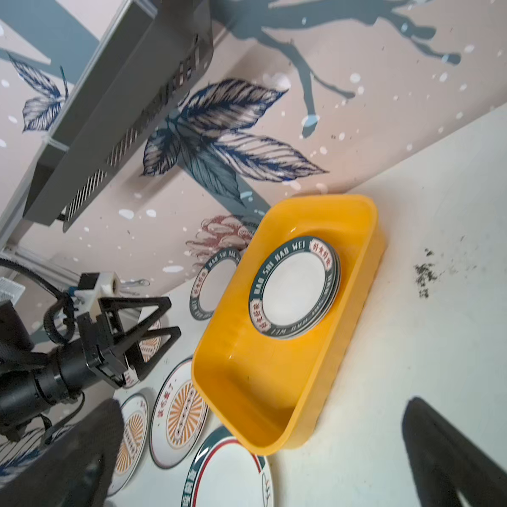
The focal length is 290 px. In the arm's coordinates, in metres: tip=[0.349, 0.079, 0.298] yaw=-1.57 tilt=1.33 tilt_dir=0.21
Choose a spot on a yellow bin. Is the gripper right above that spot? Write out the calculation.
Yellow bin: pixel (263, 379)
Spot straight below the gripper: (474, 497)
Offset right in the image ≈ -0.236 m
Offset up in the image ≈ 0.157 m
Image right, in the arm's axes = (cos(yaw), sin(yaw)) = (cos(-1.57), sin(-1.57)) = (0.001, -1.000)
Image up, in the arm's axes = (-sin(yaw), cos(yaw)) = (1.000, 0.001)
Move = offset right · image right + offset up · image up = -0.236 · (0.001, -1.000) + 0.157 · (1.000, 0.001) = (0.157, 0.236) m
Target = tip + move = (0.349, 0.079) + (0.157, 0.236) = (0.506, 0.315) m
Length of the move = √(0.157² + 0.236²) = 0.283 m
Lined up (within 0.02 m)? 0.283 ≥ 0.02, so no
